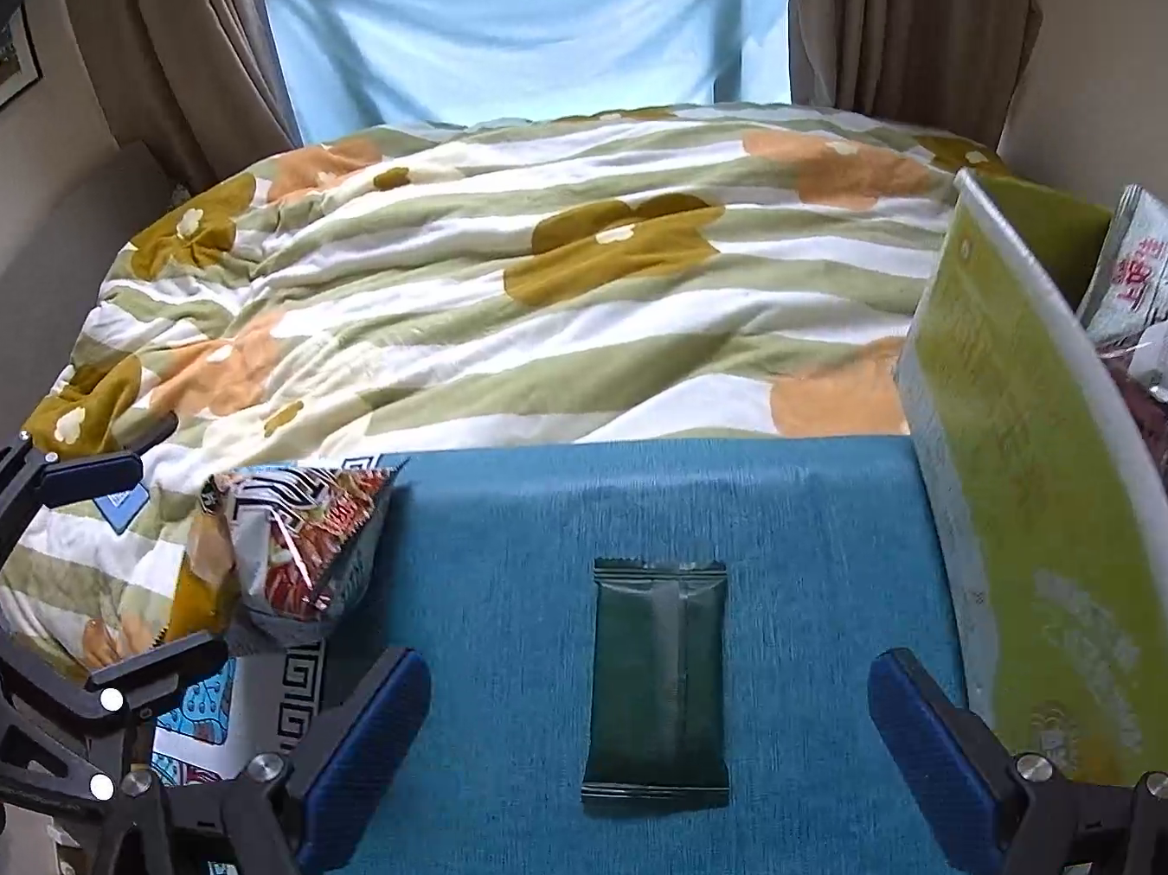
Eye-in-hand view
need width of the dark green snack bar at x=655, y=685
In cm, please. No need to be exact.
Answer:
5
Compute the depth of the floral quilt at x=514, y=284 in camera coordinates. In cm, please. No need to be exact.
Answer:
58
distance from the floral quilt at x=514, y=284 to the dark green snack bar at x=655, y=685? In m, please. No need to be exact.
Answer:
0.53
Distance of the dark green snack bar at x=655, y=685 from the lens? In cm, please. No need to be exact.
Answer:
19
